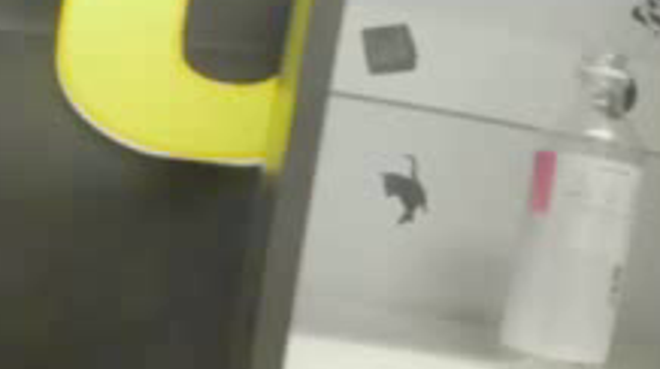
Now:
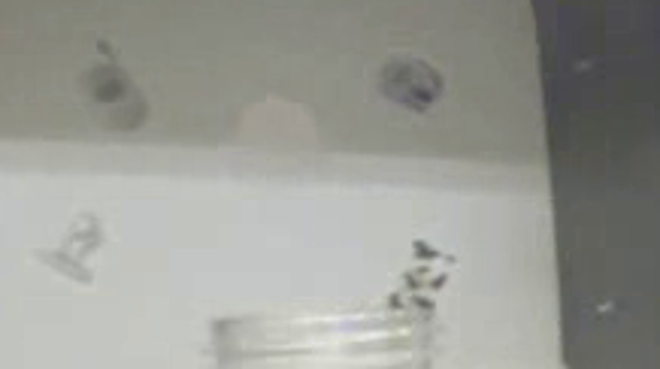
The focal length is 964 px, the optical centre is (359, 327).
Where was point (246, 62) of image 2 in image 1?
out of view
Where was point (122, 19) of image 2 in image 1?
out of view
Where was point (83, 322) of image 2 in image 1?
out of view
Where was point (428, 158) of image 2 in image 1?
out of view
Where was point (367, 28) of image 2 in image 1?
out of view
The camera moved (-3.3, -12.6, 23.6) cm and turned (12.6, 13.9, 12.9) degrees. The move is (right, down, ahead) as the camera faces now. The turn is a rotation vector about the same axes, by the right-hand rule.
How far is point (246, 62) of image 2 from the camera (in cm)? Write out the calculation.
Same point in image 1: out of view, so can't triangulate
Estimated depth ≈ 56.5 cm
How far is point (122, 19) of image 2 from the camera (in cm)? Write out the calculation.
Same point in image 1: out of view, so can't triangulate
Estimated depth ≈ 53.8 cm
